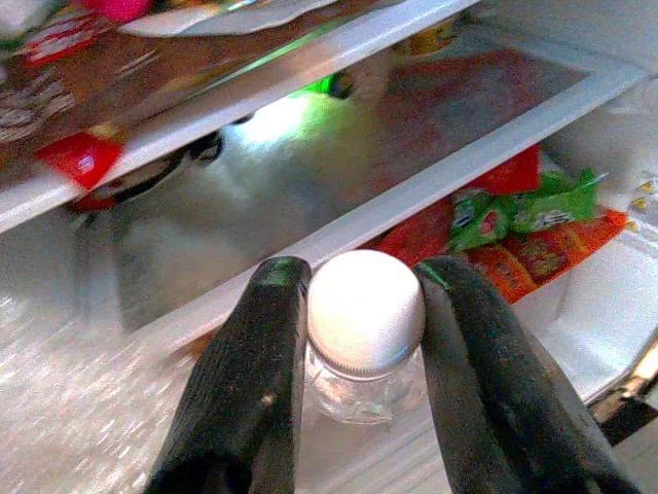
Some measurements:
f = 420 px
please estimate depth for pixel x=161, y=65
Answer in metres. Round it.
Roughly 0.17 m from the viewpoint.
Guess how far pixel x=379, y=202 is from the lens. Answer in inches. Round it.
Around 14 in.
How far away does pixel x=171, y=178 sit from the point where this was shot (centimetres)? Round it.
That's 48 cm.
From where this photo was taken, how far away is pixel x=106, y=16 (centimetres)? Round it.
18 cm from the camera.
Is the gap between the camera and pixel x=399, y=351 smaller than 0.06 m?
no
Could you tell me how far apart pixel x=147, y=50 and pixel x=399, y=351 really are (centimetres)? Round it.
Straight line: 16 cm.
